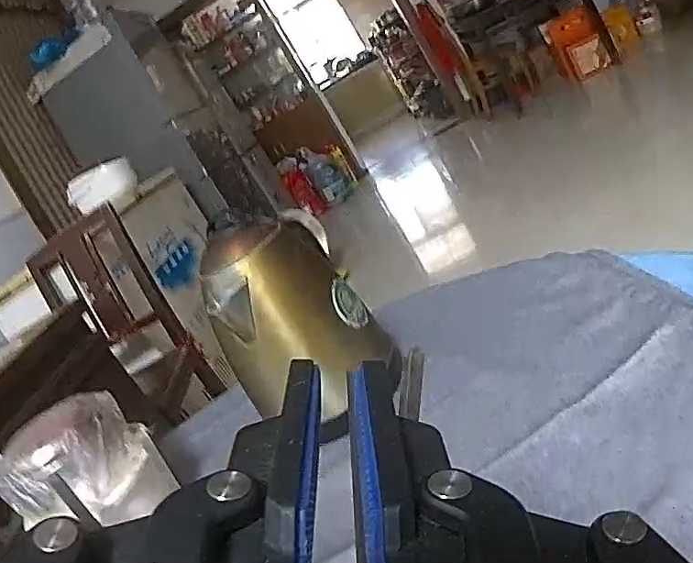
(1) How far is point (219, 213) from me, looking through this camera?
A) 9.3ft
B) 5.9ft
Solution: A
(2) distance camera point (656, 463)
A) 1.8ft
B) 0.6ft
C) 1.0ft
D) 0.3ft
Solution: C
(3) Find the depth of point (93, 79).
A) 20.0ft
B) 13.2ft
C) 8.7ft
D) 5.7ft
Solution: C
